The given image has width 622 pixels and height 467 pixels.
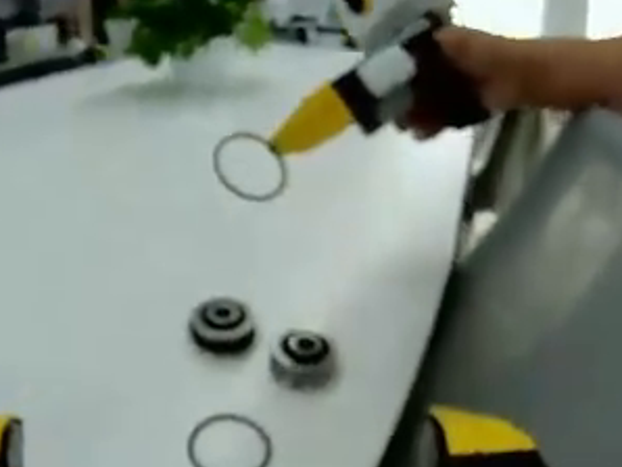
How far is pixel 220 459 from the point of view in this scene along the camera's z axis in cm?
21.3

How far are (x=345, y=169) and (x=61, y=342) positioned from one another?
419mm

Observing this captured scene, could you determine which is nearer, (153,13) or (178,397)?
(178,397)

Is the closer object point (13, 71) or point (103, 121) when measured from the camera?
point (103, 121)

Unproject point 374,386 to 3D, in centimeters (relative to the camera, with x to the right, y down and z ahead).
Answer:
(4.4, 9.7, 27.2)

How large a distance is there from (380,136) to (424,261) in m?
0.381

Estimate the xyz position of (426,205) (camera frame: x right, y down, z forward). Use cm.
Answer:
(13.8, -3.2, 51.5)

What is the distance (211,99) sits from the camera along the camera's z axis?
878mm

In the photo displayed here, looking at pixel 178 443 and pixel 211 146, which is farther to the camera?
pixel 211 146

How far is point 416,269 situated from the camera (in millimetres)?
395

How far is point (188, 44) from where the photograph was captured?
0.829m

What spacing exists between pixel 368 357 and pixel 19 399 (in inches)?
8.95

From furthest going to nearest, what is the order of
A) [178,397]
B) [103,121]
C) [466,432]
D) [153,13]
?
[153,13]
[103,121]
[178,397]
[466,432]

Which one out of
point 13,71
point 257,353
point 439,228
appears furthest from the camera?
point 13,71

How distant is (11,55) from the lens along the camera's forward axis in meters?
1.941

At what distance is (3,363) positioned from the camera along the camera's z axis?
0.233 meters

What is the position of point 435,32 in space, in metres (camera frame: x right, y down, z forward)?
(0.091, -0.134, 0.277)

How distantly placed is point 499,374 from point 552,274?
75mm

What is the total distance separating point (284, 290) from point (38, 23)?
3.004 metres

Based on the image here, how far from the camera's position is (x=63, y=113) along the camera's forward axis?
75.5 cm

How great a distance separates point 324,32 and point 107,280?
2033 mm

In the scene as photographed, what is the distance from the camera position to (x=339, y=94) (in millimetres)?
250

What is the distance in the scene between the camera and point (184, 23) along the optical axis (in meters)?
0.808
